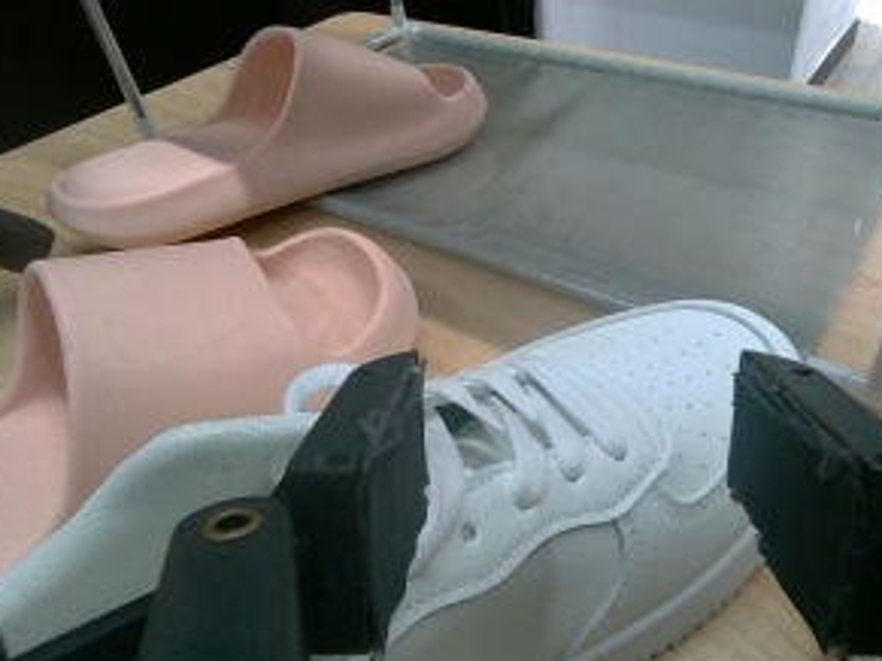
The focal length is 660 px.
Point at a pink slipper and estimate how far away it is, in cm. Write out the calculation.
Position in the image: (334, 116)
Edges: (53, 188), (443, 65)
Apparent size = √((443 − 53)² + (188 − 65)²) = 409 px
Actual size ≈ 23.3 cm
Distance = focal length × actual size ÷ apparent size = 660 × 23.3 ÷ 409 = 37.6 cm
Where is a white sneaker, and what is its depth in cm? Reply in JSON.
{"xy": [589, 538], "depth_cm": 14.9}
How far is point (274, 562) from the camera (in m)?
0.062
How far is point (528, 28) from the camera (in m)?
1.777
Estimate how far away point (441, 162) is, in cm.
41.8
